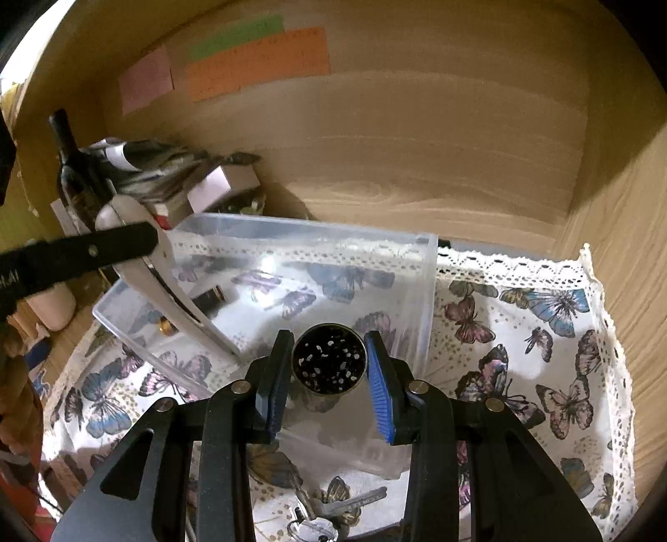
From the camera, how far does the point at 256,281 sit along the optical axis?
0.892 feet

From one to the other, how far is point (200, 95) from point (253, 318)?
0.309 metres

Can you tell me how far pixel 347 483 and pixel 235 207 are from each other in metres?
0.311

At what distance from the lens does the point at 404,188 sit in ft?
0.953

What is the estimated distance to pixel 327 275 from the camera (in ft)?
0.879

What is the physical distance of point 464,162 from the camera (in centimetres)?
24.3

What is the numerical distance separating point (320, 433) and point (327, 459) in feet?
0.063

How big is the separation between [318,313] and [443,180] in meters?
0.210

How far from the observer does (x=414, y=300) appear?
23.1cm

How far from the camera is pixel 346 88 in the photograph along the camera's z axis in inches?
8.89

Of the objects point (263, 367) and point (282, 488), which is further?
point (282, 488)

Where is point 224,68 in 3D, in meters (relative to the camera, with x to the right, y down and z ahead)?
(-0.132, -0.265, 0.228)

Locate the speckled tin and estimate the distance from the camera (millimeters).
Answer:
(328,363), 111 millimeters

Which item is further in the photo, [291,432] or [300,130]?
[300,130]

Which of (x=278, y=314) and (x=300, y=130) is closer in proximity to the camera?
(x=278, y=314)

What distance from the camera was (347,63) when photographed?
20.4cm

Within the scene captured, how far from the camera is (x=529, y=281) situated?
0.213 metres

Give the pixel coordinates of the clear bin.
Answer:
[309, 250]

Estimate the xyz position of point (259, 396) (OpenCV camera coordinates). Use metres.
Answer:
(-0.021, 0.036, 0.071)
